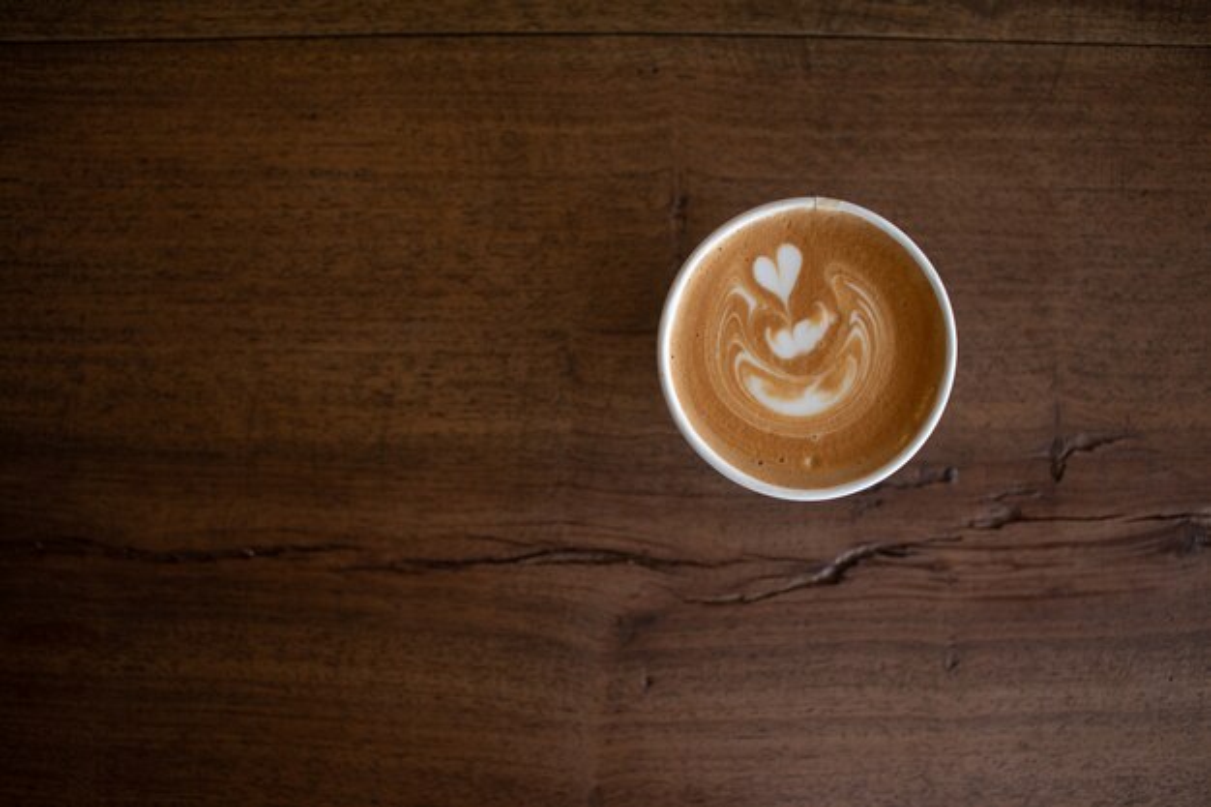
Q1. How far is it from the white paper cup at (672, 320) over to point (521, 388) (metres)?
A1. 0.055 m

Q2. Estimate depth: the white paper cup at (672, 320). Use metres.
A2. 0.394 m

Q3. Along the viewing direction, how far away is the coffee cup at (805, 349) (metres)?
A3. 0.398 m

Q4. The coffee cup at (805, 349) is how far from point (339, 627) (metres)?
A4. 0.165 m

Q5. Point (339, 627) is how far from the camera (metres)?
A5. 0.419 m

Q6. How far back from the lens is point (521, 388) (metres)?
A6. 0.418 m

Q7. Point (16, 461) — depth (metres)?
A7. 0.423 m

